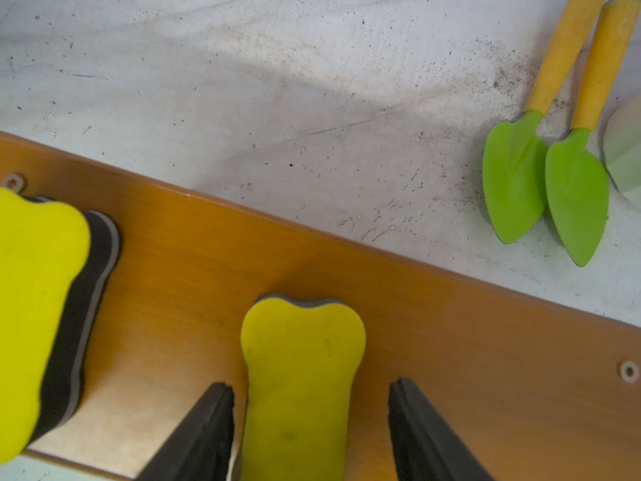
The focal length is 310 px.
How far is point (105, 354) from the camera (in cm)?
10.7
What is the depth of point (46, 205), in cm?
9.1
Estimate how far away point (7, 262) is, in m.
0.089
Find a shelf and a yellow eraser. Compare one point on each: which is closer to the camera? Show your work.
Shelf: at (493, 358), depth ≈ 11.4 cm
Yellow eraser: at (301, 343), depth ≈ 9.2 cm
Depths: 9.2 < 11.4
Answer: yellow eraser
